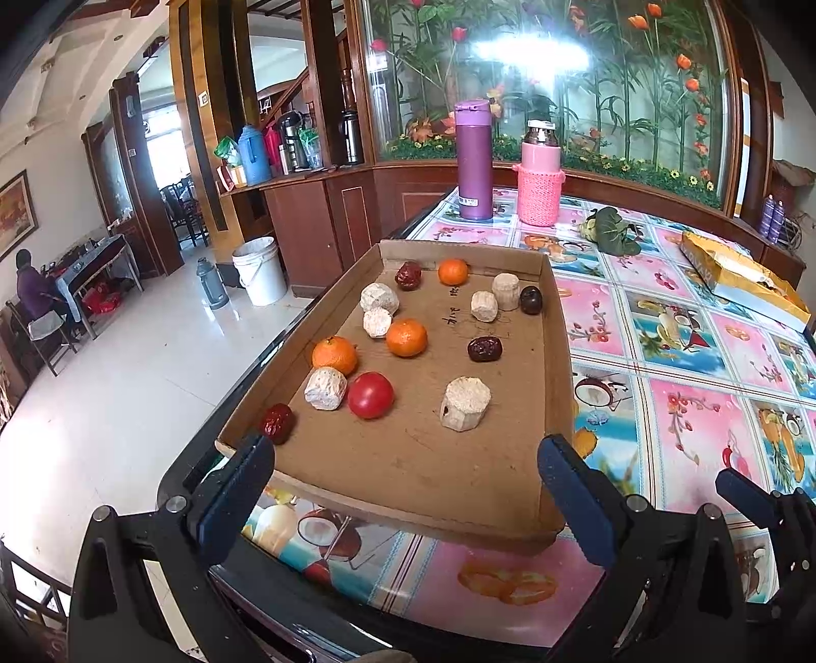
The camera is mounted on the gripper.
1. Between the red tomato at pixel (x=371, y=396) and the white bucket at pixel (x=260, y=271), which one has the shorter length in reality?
The red tomato
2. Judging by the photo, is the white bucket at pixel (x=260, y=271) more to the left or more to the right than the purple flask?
Left
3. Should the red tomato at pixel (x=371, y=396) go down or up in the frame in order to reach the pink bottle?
Up
